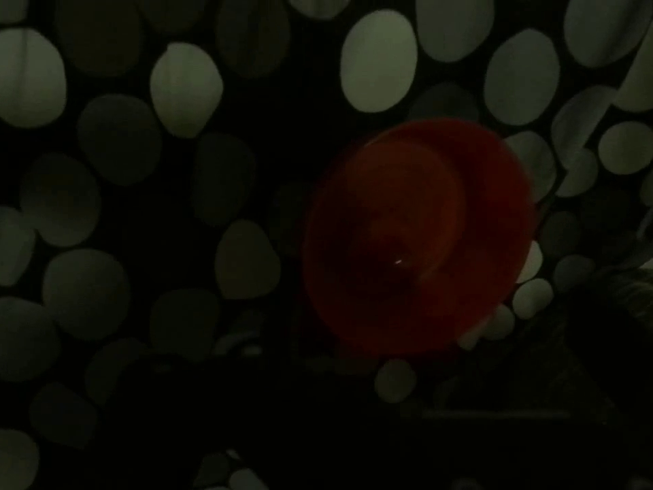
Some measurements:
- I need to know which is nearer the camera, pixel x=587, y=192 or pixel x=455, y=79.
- pixel x=455, y=79
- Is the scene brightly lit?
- No, the scene is very dark.
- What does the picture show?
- A dim view of a round red dish-like object against dark fabric-like material with pale dots.
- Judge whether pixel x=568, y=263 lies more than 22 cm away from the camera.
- yes
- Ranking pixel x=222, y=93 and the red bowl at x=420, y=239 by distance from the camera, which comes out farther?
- the red bowl at x=420, y=239
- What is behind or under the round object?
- A dark surface with pale dots is behind or under the red round object.
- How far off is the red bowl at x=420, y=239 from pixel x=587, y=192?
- 10.1 cm
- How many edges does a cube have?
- 12 edges
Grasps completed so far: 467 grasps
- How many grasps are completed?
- 467 grasps
